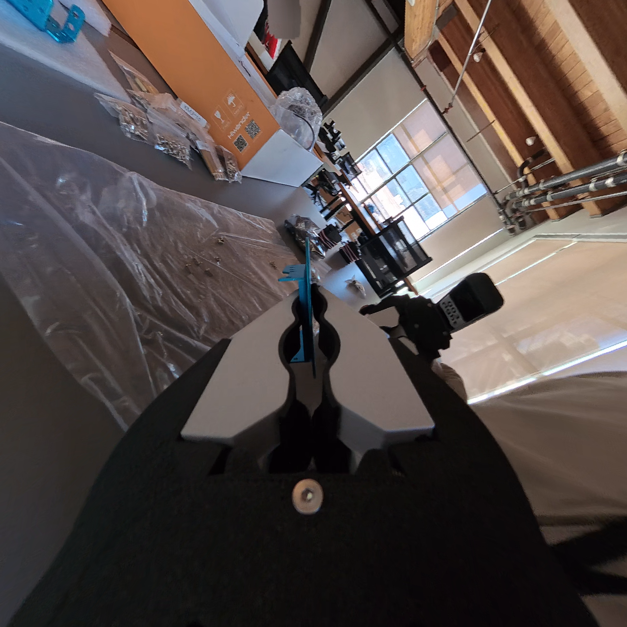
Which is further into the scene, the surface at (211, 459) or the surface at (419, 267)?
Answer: the surface at (419, 267)
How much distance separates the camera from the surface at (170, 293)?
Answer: 0.6 feet
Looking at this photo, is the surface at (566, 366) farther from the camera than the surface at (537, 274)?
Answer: no
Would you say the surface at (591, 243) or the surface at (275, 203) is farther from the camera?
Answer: the surface at (591, 243)
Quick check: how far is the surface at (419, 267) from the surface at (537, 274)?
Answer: 8.1 feet
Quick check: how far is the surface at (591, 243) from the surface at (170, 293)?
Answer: 15.8 feet
